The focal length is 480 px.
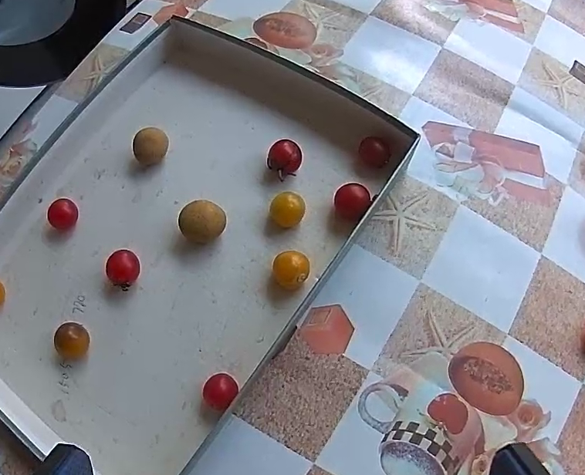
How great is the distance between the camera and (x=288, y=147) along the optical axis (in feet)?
0.98

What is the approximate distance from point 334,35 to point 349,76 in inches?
1.87

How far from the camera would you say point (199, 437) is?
0.25 m

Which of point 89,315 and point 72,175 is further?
point 72,175

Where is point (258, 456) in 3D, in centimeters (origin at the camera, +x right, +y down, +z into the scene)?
(-2.0, 12.6, 25.3)

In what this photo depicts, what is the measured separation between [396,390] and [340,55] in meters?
0.25

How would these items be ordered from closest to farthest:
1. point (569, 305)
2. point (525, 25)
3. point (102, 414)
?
1. point (102, 414)
2. point (569, 305)
3. point (525, 25)

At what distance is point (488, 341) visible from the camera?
0.27 m

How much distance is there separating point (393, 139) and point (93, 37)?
59.0cm

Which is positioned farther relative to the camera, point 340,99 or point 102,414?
point 340,99

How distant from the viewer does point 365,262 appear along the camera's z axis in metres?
0.29

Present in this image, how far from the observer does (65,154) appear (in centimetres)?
31.6

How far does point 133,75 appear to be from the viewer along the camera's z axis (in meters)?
0.33

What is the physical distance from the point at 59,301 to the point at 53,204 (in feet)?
0.21

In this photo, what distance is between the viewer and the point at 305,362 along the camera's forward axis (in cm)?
27.2

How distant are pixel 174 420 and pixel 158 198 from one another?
0.14 meters

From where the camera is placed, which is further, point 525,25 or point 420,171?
point 525,25

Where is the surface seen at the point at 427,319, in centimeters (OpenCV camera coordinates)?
(8.3, 4.9, 27.9)

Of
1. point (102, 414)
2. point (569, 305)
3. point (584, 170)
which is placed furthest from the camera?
point (584, 170)

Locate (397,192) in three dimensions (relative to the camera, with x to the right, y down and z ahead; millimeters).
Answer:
(70, -31, 311)

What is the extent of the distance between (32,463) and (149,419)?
0.301 ft

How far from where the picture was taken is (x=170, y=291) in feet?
0.94

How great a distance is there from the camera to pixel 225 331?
27.6cm
